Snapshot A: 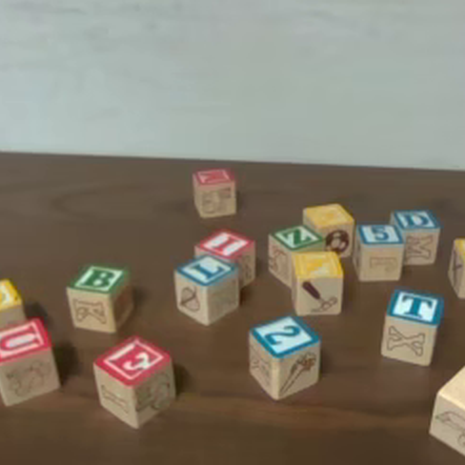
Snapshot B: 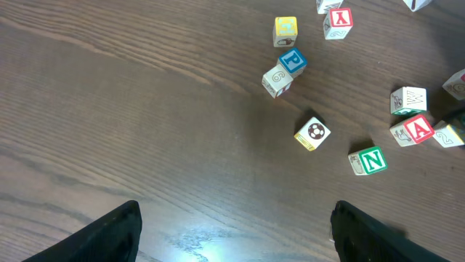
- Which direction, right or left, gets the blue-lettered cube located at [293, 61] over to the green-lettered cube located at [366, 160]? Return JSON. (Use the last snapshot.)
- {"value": "right"}
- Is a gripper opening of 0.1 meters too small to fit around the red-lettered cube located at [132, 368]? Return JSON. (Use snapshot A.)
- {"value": false}
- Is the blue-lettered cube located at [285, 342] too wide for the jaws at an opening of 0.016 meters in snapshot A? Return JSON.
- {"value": true}
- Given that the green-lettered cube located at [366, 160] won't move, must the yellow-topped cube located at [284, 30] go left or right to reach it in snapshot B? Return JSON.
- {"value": "right"}
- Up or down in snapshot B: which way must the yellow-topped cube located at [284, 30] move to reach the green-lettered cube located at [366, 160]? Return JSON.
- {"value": "down"}
